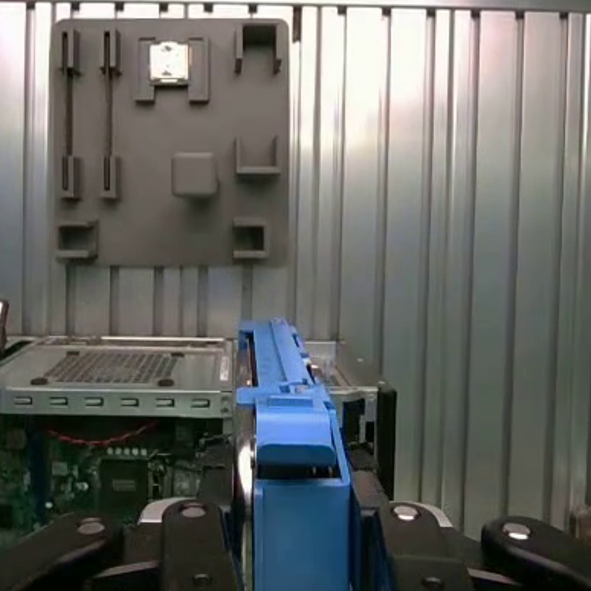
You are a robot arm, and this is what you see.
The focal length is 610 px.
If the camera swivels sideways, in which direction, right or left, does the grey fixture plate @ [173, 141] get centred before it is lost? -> left
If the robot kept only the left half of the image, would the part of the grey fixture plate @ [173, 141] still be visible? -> yes
